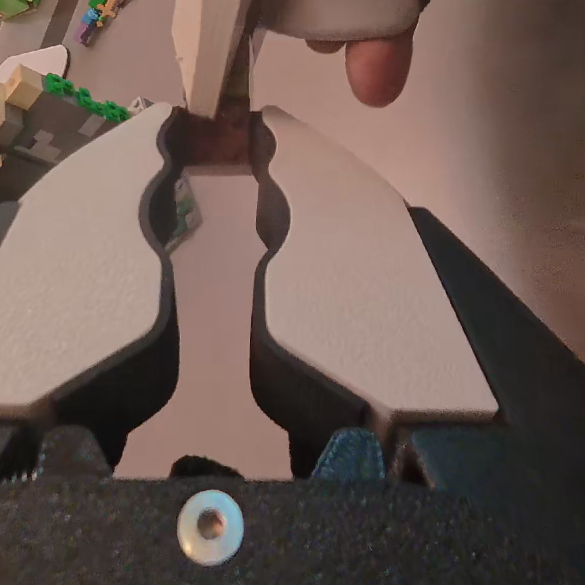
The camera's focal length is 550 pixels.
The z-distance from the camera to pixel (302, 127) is 11.2 centimetres.
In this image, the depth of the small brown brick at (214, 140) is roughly 12.9 centimetres.
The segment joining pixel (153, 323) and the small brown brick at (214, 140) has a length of 6.9 centimetres.
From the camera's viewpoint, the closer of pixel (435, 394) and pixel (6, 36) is pixel (435, 394).
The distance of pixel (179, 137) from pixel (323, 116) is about 13.0 centimetres.
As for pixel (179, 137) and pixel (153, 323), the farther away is pixel (179, 137).
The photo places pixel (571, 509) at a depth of 6.6 centimetres.
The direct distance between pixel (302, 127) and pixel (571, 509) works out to 7.6 centimetres.
